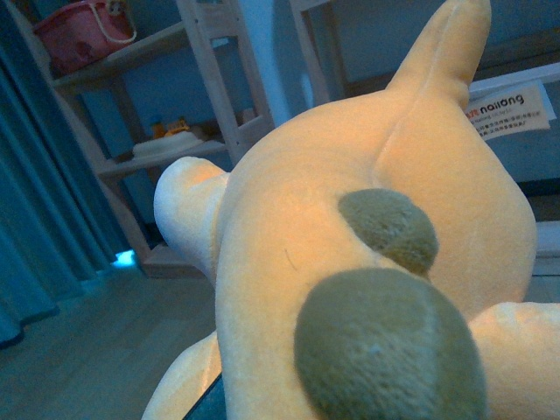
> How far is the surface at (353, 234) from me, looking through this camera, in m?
about 0.068 m
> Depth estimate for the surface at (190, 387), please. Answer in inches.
about 4.2 in
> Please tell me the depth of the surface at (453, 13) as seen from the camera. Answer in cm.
about 14.5 cm
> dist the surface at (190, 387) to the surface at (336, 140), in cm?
about 8.9 cm
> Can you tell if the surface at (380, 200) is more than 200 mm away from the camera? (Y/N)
N
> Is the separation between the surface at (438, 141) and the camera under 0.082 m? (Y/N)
N
